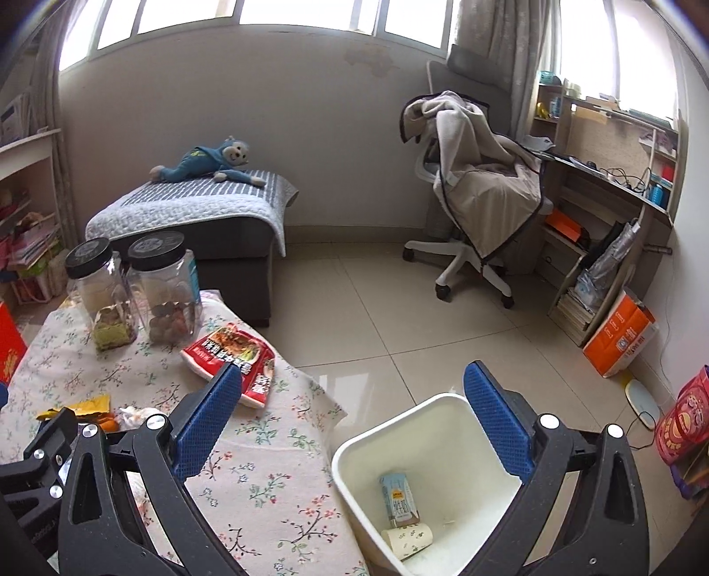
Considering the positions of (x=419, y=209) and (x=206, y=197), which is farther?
(x=419, y=209)

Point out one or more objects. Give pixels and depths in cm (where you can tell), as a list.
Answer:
- small milk carton (396, 498): 39.0 cm
- office chair (464, 254): 114.1 cm
- paper cup (408, 538)
- white trash bin (443, 425): 36.9 cm

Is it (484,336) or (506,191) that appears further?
(484,336)

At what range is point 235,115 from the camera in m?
0.89

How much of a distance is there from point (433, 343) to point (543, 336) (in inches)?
21.28

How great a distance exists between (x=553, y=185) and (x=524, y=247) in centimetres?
39.3

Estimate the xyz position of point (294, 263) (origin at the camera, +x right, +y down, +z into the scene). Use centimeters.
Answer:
(-25.9, -11.3, 114.4)

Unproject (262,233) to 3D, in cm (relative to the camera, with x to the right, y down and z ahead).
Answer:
(-21.5, -13.0, 60.2)

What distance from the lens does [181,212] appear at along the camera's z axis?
532 millimetres

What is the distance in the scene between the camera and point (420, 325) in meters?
0.91

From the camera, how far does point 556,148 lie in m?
1.09

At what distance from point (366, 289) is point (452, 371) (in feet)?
1.47

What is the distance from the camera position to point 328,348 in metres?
0.77

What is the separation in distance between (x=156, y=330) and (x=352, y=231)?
3.684 ft

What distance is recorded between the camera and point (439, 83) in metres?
0.91

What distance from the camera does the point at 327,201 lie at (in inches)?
49.04

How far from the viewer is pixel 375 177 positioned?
124.3 centimetres

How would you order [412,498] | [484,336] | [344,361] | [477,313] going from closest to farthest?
[412,498]
[344,361]
[484,336]
[477,313]
